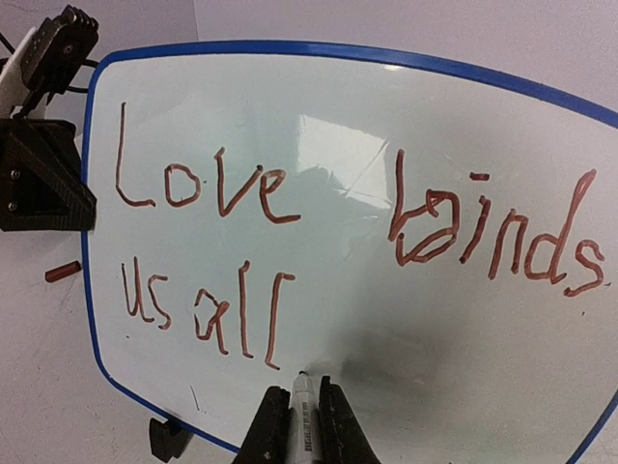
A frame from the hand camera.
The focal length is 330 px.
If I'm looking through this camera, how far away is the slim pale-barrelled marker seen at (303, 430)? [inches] 2.9 in.
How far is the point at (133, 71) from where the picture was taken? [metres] Somewhere near 0.135 m.
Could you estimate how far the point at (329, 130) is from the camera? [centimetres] 11.2 cm or so.
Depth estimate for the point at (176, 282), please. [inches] 5.8 in.
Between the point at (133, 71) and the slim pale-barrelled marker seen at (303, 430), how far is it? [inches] Roughly 6.4 in in a straight line.
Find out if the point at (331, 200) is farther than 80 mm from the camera yes
